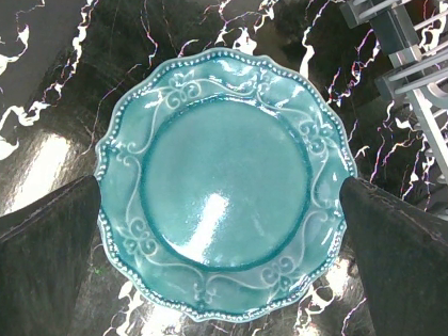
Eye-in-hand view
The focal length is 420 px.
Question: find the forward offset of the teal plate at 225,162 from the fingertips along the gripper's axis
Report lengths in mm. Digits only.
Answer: 117

